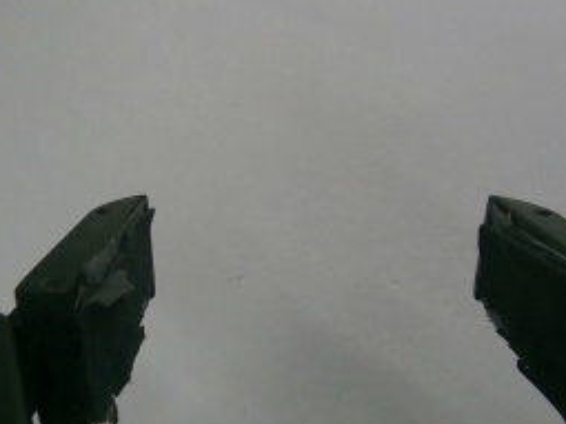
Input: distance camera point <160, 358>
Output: 6.2 inches.
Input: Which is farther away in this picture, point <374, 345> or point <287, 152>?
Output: Point <287, 152>.
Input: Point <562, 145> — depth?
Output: 7.5 inches.
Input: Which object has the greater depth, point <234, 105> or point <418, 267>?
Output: Point <234, 105>.
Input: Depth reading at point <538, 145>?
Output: 7.6 inches.
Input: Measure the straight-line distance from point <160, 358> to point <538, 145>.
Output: 6.4 inches.
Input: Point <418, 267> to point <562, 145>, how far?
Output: 3.2 inches.
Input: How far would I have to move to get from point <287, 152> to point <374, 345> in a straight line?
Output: 3.2 inches.
